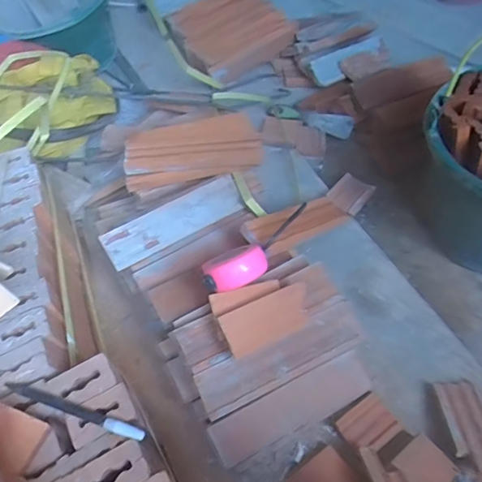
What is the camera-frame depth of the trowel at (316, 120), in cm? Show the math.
Edge pixels: (269, 106), (351, 133)
Actual size across the line of sight ≈ 17.4 cm
Apparent size = √((351 − 269)² + (133 − 106)²) = 86 px
Focal length ≈ 460 px
Depth = focal length × actual size / apparent size = 460 × 17.4 / 86 = 93.1 cm
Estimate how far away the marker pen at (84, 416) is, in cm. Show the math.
Edge pixels: (5, 384), (145, 437)
Actual size across the line of sight ≈ 14.5 cm
Apparent size = √((145 − 5)² + (437 − 384)²) = 150 px
Depth = focal length × actual size / apparent size = 460 × 14.5 / 150 = 44.5 cm
